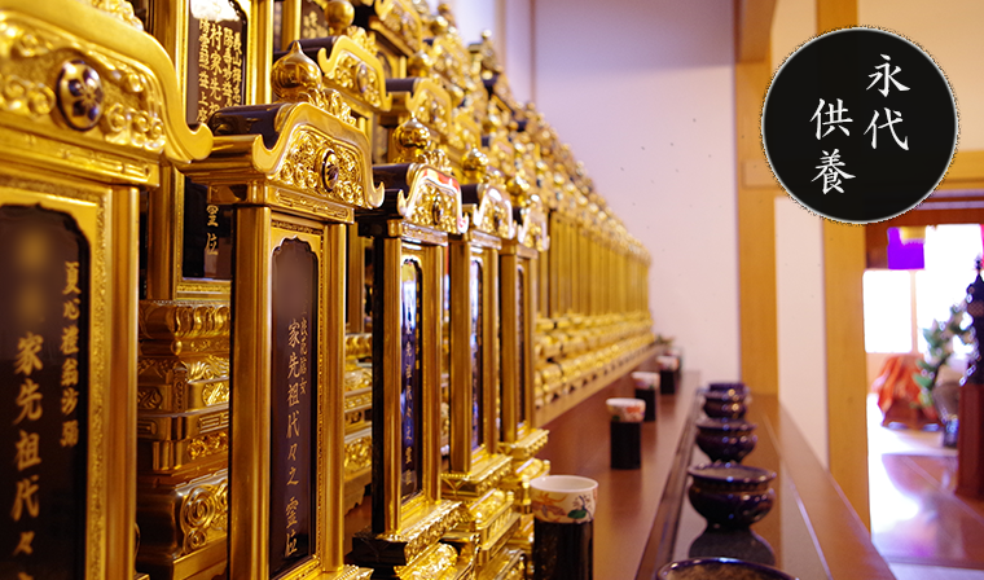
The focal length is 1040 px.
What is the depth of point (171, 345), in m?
1.131
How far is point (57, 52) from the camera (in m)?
0.843
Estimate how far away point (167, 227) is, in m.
1.174
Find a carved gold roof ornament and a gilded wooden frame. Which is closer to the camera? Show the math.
Carved gold roof ornament: at (293, 149), depth ~ 97.0 cm
Gilded wooden frame: at (389, 378), depth ~ 110.4 cm
Comparison: 97.0 < 110.4
Closer: carved gold roof ornament
